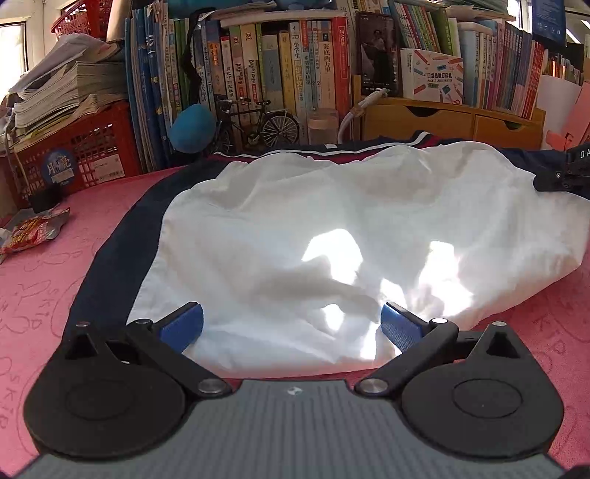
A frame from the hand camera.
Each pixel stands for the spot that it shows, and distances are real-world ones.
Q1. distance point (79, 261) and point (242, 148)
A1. Estimated: 310 mm.

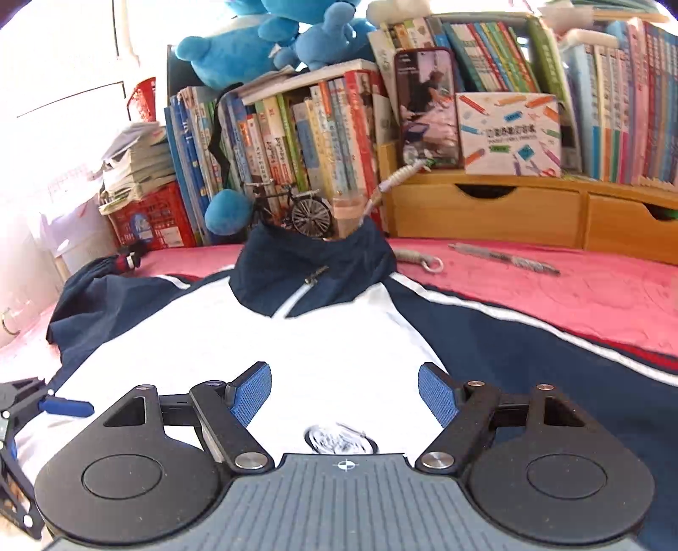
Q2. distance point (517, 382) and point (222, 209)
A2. Estimated: 455 mm.

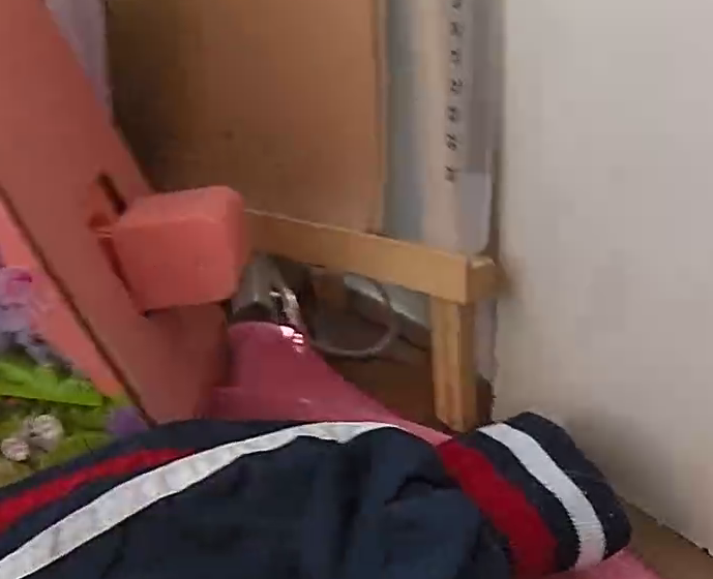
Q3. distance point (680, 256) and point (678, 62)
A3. Estimated: 56 mm.

